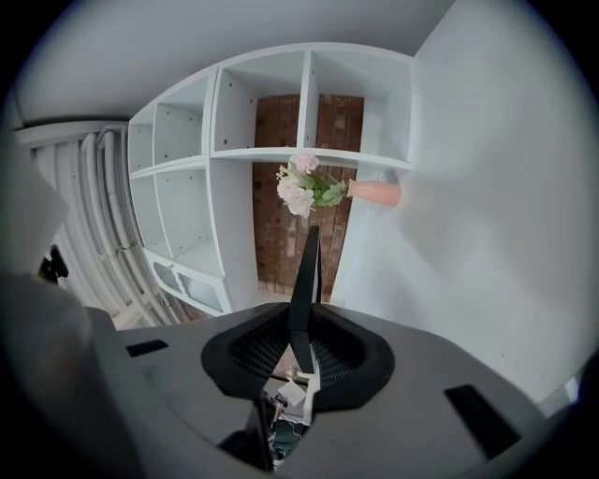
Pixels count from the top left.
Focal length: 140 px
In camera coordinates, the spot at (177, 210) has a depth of 50.6cm.
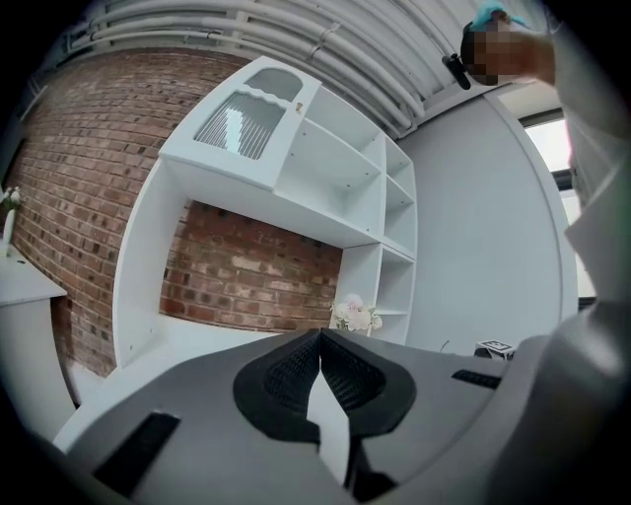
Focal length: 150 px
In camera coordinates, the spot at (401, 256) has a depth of 60.5cm.
